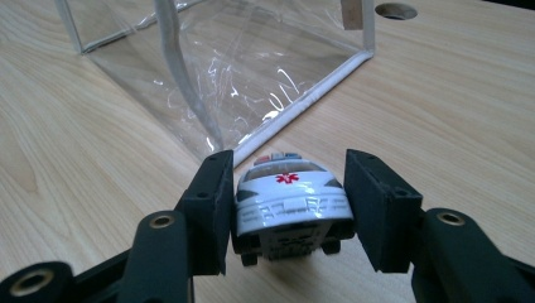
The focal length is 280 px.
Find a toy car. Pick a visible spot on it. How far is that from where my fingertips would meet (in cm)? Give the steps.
Where the fingertips would meet: at (288, 167), depth ≈ 11.2 cm
Toy car: at (294, 215), depth ≈ 8.1 cm
Ahead = object depth − fingertip depth = 8.1 − 11.2 = -3.1 cm
Right of the fingertips ≈ -0.1 cm
Down from the fingertips ≈ 1.2 cm
Total distance = √(ahead² + right² + down²) = √((-3.1)² + (-0.1)² + 1.2²) = 3.3 cm
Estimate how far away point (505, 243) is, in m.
0.149
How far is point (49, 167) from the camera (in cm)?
19.6
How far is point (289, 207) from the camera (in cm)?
8.3
